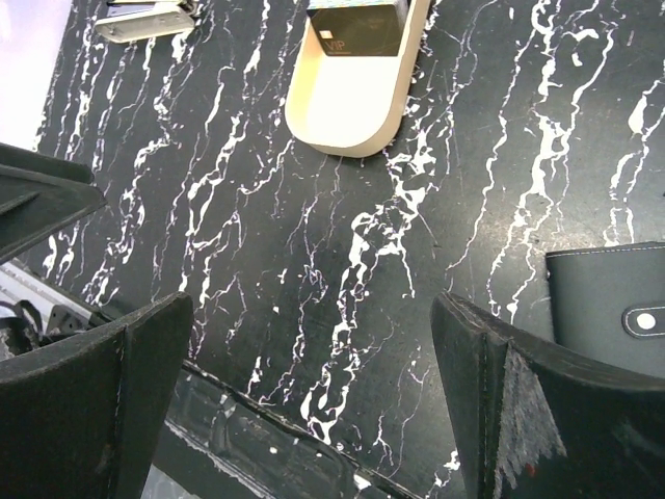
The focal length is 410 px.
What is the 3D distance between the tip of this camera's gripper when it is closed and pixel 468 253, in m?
0.23

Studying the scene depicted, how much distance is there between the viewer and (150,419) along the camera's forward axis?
0.11 meters

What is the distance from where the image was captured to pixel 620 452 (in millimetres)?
59

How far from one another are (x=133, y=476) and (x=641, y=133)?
0.36 metres

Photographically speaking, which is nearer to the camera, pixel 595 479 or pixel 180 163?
pixel 595 479

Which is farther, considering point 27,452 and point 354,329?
point 354,329

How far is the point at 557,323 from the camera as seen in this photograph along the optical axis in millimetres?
306

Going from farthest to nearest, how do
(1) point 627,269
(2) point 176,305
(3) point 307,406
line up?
(3) point 307,406, (1) point 627,269, (2) point 176,305

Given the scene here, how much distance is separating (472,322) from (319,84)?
352 mm

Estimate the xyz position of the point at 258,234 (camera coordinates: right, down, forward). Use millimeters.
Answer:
(-79, -20, 432)

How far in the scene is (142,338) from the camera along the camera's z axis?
106 mm

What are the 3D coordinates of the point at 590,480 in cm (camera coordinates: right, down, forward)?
(4.2, 3.7, 6.6)

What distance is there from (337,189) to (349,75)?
4.43 inches

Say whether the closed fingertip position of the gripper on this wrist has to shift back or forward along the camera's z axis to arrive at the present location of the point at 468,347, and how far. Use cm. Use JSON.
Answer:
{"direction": "back", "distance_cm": 3.8}

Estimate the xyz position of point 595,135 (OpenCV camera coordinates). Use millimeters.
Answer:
(199, -89, 307)

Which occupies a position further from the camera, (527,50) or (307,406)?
(307,406)

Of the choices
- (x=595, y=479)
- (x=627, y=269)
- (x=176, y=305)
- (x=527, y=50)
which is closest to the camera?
(x=595, y=479)

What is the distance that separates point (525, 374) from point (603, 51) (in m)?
0.34

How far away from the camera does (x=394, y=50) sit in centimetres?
37.0

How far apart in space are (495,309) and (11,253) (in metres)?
0.33

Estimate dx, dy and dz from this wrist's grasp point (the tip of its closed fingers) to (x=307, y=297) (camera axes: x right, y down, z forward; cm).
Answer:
(-1.7, 2.7, 25.1)

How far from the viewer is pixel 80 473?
7.9 centimetres

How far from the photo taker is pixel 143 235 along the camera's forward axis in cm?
50.6

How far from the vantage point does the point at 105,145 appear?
555 mm

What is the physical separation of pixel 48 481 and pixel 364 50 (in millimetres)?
397

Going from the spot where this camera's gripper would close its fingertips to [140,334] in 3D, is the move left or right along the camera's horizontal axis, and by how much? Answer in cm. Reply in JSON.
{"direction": "left", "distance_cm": 4.2}

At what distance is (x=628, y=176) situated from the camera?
0.30m
